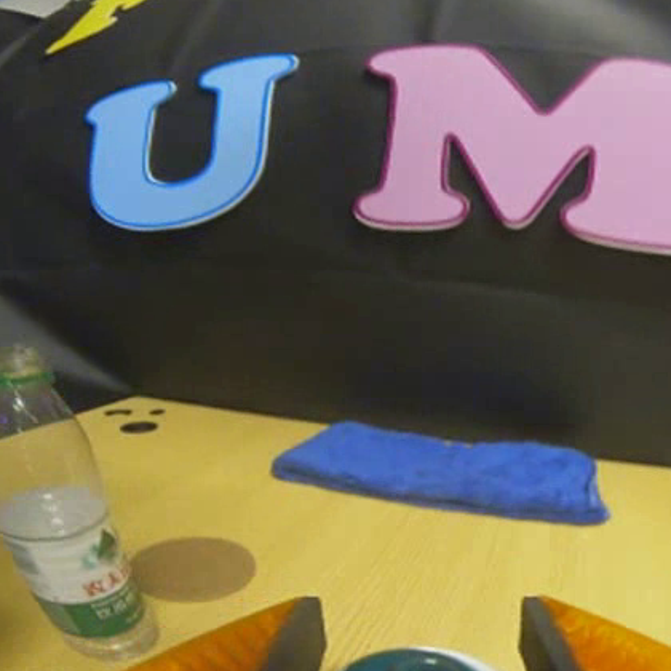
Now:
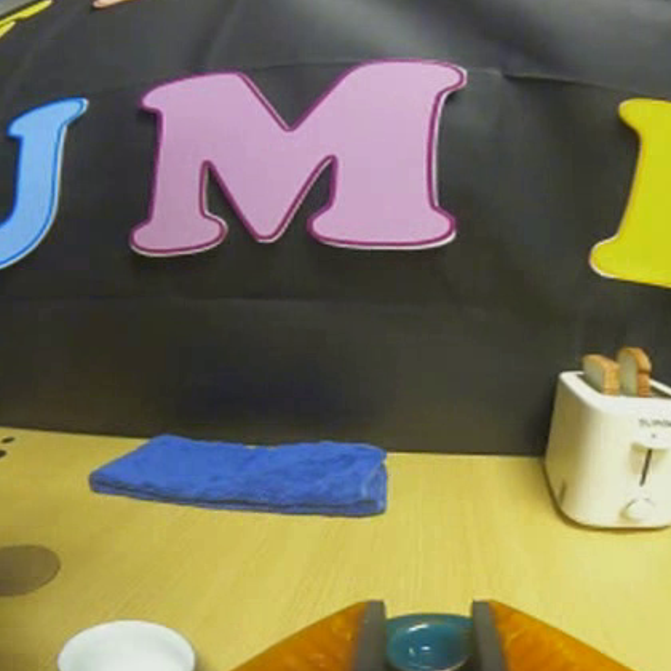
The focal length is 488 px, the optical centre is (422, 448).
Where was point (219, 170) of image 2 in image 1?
[465, 145]
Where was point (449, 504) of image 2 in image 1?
[664, 517]
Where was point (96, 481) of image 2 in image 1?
[282, 468]
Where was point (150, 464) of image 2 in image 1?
[343, 452]
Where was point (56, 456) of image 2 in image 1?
[222, 435]
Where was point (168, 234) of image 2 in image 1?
[401, 206]
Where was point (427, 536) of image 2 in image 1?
[654, 549]
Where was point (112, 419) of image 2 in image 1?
[285, 400]
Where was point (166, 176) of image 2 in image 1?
[403, 145]
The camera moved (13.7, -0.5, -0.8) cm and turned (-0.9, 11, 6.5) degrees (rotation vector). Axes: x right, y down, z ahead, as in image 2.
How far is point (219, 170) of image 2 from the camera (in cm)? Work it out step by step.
Same point in image 1: (465, 145)
Lens distortion: too large to triangulate
Depth by eye ≈ 40.2 cm
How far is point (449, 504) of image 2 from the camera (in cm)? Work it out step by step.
Same point in image 1: (664, 517)
Lens distortion: too large to triangulate
Depth by eye ≈ 49.0 cm
